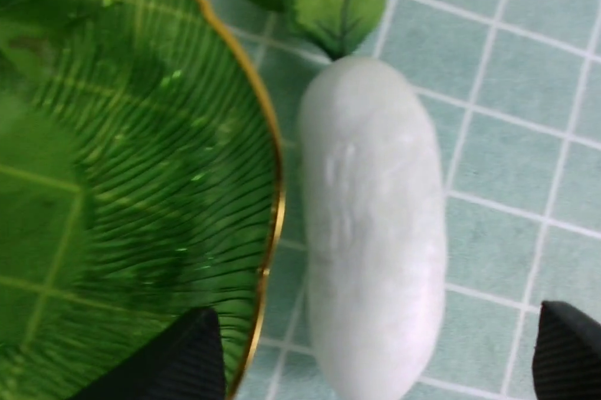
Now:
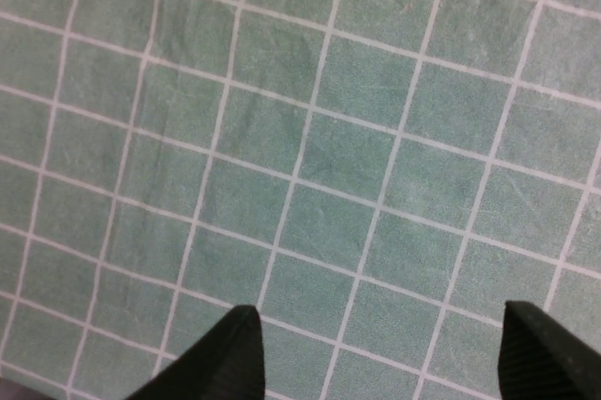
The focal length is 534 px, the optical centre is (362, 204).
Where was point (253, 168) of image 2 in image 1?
out of view
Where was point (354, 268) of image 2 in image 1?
out of view
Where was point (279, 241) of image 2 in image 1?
out of view
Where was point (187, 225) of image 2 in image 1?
out of view
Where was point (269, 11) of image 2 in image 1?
out of view
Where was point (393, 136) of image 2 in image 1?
out of view
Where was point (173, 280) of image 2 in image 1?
out of view
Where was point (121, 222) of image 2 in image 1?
out of view
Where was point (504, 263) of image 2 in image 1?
out of view
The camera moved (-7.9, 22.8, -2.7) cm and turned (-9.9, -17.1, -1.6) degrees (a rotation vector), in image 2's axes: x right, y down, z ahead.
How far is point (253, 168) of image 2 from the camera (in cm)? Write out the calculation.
Match in image 1: out of view, so can't triangulate
Depth by eye ≈ 28.9 cm
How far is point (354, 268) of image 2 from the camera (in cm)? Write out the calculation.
Match in image 1: out of view, so can't triangulate
Depth by eye ≈ 28.6 cm
